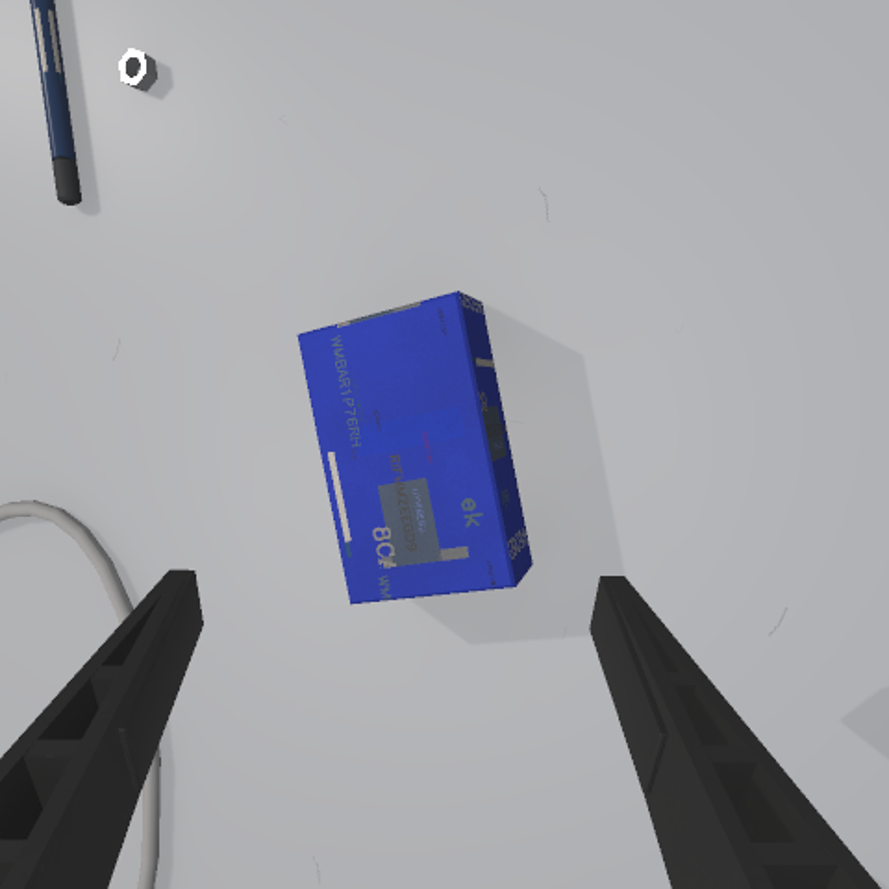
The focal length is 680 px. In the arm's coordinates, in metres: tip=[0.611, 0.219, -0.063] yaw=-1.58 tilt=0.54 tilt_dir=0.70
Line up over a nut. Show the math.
Nut: at (132, 67)
Going straight down, the gripper lands at: (454, 555)
Error right in the picture ≈ -0.113 m
Error up in the picture ≈ 0.135 m
Picture right, in the arm's axes = (cos(yaw), sin(yaw)) = (cos(-1.58), sin(-1.58)) = (-0.009, -1.000)
Picture up, in the arm's axes = (-sin(yaw), cos(yaw)) = (1.000, -0.009)
Move = error right · picture right + error up · picture up = -0.113 · (-0.009, -1.000) + 0.135 · (1.000, -0.009) = (0.136, 0.112) m
New position = tip + move = (0.611, 0.219) + (0.136, 0.112) = (0.747, 0.331) m
Distance to move = √(0.136² + 0.112²) = 0.176 m
Already lined up (within 0.02 m)? 0.176 ≥ 0.02, so no
